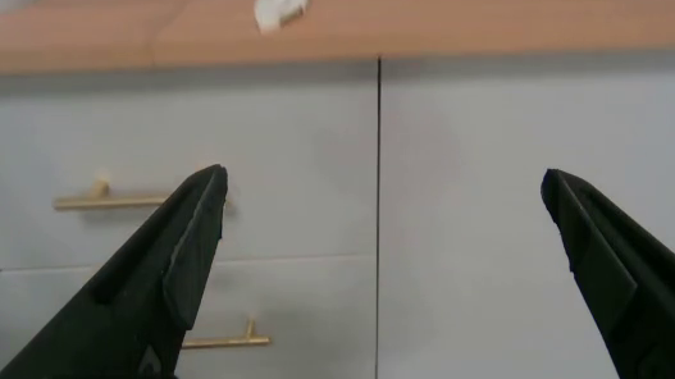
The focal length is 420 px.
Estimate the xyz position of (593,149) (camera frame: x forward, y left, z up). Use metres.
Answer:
(0.344, -0.218, 0.034)

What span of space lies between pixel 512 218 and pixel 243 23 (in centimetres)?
30.2

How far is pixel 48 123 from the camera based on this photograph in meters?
0.321

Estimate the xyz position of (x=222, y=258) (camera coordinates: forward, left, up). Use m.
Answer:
(0.441, 0.119, -0.072)

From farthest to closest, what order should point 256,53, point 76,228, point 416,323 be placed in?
point 416,323, point 76,228, point 256,53

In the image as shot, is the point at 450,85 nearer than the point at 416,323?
Yes

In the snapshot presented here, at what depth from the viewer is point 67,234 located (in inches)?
16.32

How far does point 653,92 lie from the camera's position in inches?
12.07

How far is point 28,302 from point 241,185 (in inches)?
13.19

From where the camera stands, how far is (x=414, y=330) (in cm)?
56.3

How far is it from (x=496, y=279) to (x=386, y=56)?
0.324 m

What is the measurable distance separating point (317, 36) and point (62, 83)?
179 mm

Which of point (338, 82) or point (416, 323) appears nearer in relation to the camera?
point (338, 82)

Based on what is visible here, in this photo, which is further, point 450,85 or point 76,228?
point 76,228

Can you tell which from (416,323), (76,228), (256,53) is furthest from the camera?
(416,323)

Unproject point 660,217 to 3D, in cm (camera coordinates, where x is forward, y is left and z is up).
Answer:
(41.8, -33.8, -2.9)

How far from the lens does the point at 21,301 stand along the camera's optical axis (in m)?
0.499

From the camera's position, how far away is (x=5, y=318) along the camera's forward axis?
53.0 centimetres

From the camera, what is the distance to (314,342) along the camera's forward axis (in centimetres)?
57.5

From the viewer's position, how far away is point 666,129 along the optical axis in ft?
1.096

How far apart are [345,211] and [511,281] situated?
0.239 meters

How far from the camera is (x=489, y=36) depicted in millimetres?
272

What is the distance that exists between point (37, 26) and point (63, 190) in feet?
0.455
